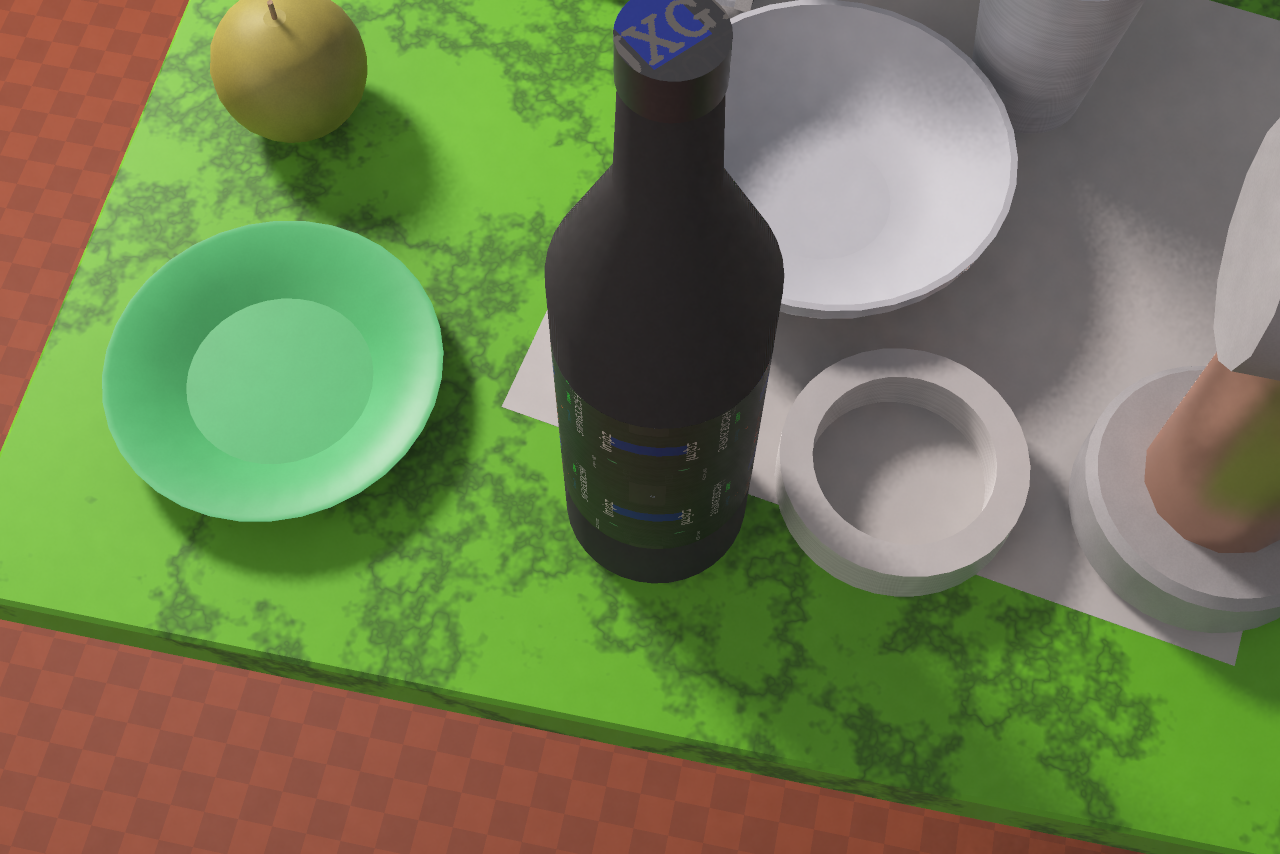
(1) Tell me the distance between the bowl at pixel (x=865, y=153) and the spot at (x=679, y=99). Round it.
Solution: approximately 0.36 metres
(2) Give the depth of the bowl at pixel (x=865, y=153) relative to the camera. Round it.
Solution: approximately 0.73 metres
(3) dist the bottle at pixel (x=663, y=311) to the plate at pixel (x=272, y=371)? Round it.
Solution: approximately 0.28 metres
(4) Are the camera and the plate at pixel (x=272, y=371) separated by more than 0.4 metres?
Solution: yes
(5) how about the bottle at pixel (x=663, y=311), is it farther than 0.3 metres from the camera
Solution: yes
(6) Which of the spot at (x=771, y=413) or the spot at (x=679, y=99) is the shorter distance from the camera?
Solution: the spot at (x=679, y=99)
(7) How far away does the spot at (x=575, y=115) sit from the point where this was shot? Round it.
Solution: approximately 0.75 metres
